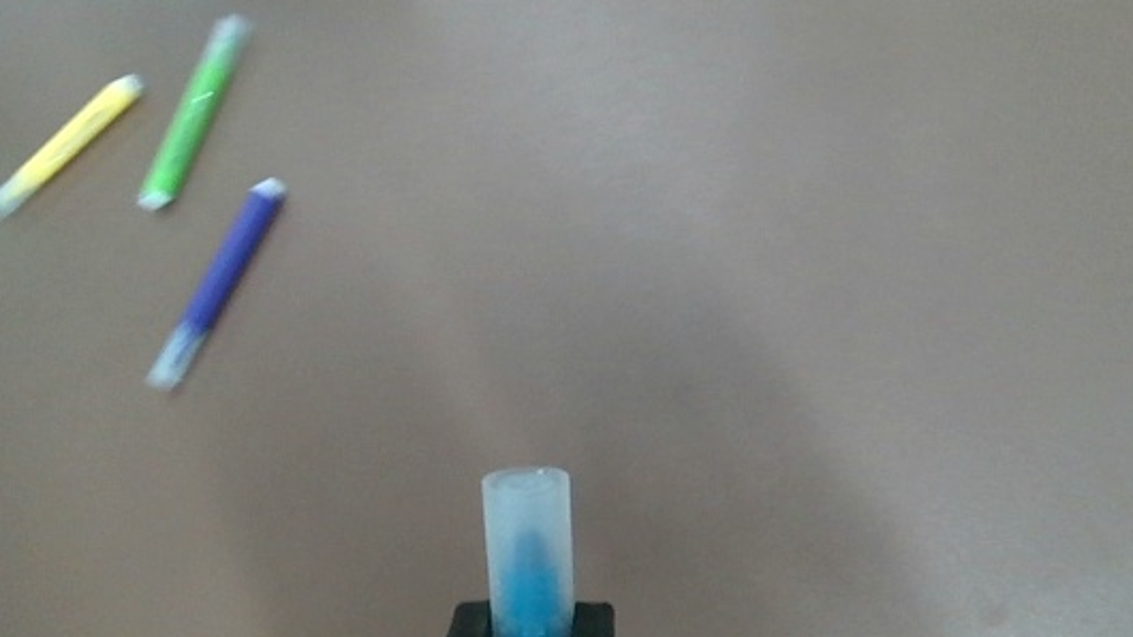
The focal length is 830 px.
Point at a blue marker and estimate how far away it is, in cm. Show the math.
Pixel: (264, 204)
Edge pixels: (160, 388), (275, 181)
Apparent size = sqrt((275 - 160)**2 + (388 - 181)**2) = 237 px
Real size ~ 13.8 cm
Distance = focal length * real size / apparent size = 830 * 13.8 / 237 = 48.3 cm
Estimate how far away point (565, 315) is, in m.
0.411
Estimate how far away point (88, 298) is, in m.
0.522
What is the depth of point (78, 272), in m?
0.531
